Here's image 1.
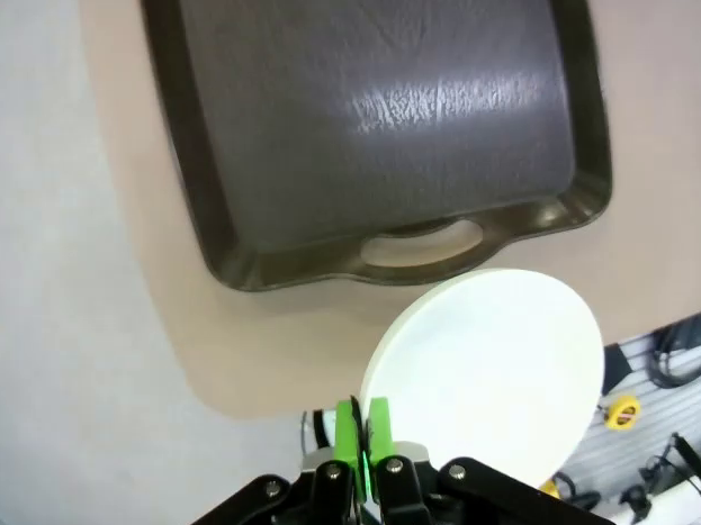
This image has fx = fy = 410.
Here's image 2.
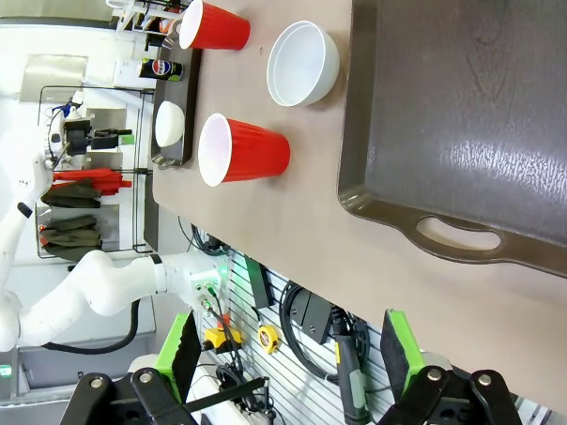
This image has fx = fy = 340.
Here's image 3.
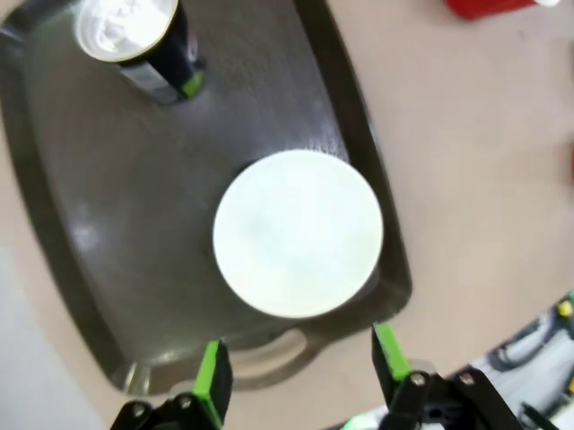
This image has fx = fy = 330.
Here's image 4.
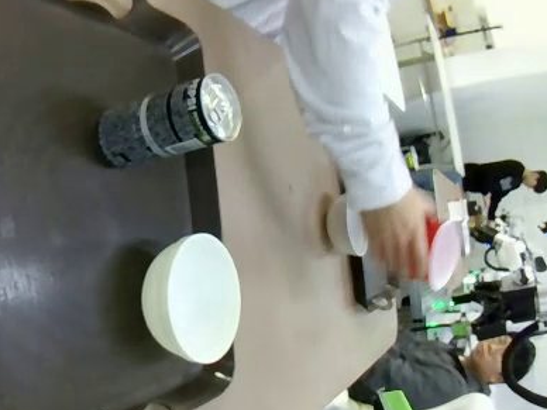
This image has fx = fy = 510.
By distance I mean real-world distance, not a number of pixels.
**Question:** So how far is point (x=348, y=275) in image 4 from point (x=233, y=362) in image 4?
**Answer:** 49.9 cm or so.

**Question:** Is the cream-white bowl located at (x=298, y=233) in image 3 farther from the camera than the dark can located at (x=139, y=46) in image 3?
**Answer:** yep

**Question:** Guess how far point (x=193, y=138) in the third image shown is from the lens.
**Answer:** That's 24.0 cm.

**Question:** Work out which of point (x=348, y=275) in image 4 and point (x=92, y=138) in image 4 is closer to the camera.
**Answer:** Point (x=92, y=138) in image 4, I think.

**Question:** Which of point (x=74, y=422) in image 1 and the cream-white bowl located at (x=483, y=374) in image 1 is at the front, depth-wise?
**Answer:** The cream-white bowl located at (x=483, y=374) in image 1 sits closer.

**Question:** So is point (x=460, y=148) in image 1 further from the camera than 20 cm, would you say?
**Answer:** yep

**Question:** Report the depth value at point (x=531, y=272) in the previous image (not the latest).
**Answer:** The camera is 31.3 cm from point (x=531, y=272) in the previous image (not the latest).

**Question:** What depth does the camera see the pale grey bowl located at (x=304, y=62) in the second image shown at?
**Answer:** It's about 44.4 cm away.

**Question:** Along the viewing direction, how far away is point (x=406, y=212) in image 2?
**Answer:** That's 32.7 cm.

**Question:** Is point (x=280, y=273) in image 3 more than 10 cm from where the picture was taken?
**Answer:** yep

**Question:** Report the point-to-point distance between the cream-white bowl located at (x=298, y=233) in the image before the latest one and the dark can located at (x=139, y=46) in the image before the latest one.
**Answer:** Somewhere around 14.3 cm.

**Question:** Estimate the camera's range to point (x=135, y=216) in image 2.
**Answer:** Close to 368.9 cm.

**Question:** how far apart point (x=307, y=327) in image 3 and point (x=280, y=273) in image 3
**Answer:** Around 8.9 cm.

